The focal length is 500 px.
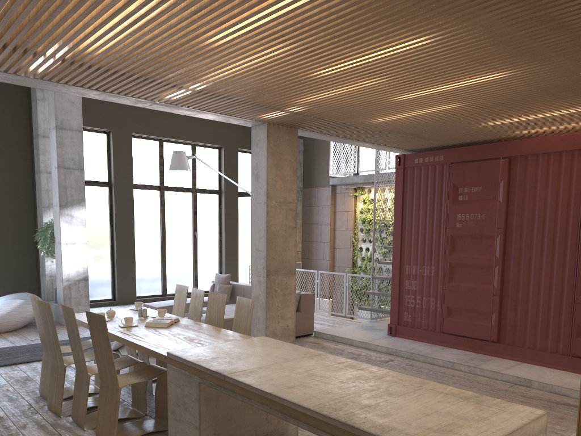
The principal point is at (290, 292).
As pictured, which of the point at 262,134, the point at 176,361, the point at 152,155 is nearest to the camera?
the point at 176,361

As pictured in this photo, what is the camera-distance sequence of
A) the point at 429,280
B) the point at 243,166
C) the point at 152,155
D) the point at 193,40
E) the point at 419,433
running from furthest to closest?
1. the point at 243,166
2. the point at 152,155
3. the point at 429,280
4. the point at 193,40
5. the point at 419,433

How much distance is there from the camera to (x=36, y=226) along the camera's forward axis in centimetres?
1082

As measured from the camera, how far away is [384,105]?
5.35 meters

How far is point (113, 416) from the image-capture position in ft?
14.4

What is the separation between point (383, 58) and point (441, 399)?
2.64 meters

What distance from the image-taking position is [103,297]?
1248cm

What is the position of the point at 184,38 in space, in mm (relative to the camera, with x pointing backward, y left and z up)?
(-3596, 765, 1836)

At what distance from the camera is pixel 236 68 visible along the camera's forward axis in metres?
4.22

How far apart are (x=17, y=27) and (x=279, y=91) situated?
2323 millimetres

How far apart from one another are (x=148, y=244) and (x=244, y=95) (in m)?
8.79

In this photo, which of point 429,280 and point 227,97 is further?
point 429,280

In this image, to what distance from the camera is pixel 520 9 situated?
3.02 m

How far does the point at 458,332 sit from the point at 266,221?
3547 mm

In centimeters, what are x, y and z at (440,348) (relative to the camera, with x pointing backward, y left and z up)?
(-780, -235, -88)

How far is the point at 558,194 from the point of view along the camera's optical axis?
654 centimetres

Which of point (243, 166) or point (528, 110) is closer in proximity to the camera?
point (528, 110)

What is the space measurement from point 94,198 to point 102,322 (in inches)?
348

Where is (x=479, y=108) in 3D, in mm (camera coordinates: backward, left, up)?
(-5405, -2056, 2007)

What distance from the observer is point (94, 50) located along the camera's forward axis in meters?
3.80

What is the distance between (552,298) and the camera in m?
6.68

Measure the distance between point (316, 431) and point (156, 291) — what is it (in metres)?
11.3

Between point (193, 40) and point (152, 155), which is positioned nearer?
point (193, 40)
